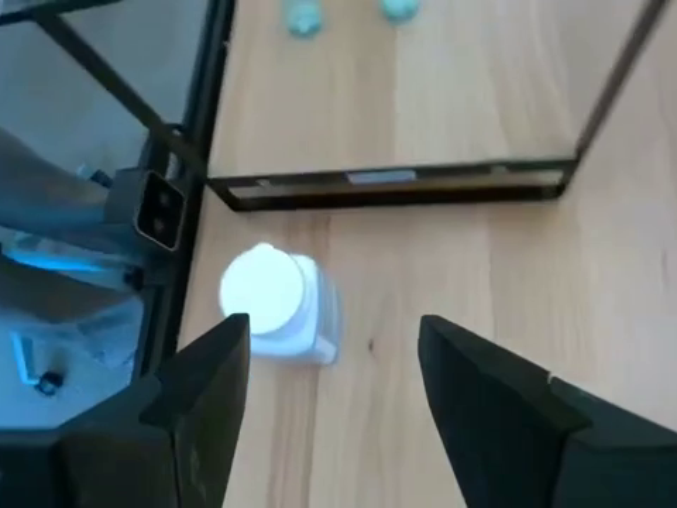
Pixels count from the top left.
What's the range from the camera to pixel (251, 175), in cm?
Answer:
I'd say 26.4 centimetres.
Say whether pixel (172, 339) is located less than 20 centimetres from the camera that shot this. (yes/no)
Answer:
no
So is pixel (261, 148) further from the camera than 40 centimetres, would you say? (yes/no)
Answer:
no
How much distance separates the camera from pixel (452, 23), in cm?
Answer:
I'd estimate 26.7 centimetres.
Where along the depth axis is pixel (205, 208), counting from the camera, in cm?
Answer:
The camera is 31.7 centimetres from pixel (205, 208).
